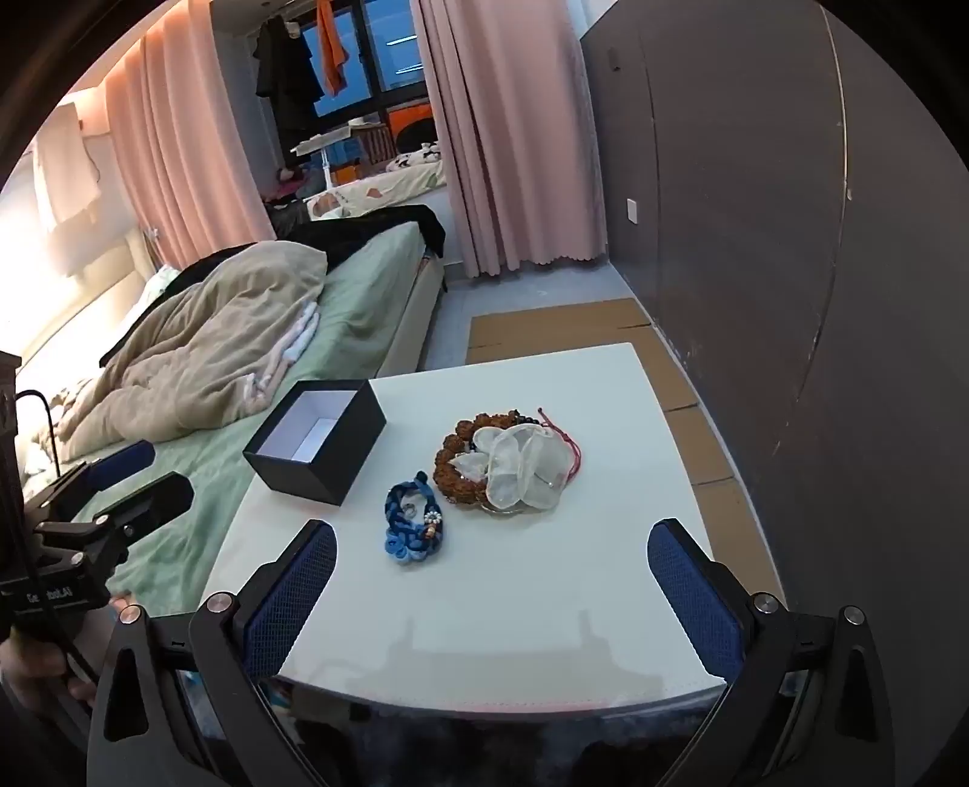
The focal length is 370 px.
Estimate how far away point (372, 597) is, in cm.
24.7
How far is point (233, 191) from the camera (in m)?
1.337
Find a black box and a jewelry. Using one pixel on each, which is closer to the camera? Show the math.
Black box: pixel (327, 441), depth ≈ 30.4 cm
Jewelry: pixel (409, 542), depth ≈ 26.5 cm
Comparison: 26.5 < 30.4
Closer: jewelry
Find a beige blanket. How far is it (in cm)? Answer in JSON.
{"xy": [206, 362], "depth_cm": 49.6}
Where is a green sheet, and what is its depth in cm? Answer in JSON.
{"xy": [355, 356], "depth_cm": 70.2}
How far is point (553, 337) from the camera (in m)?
1.283
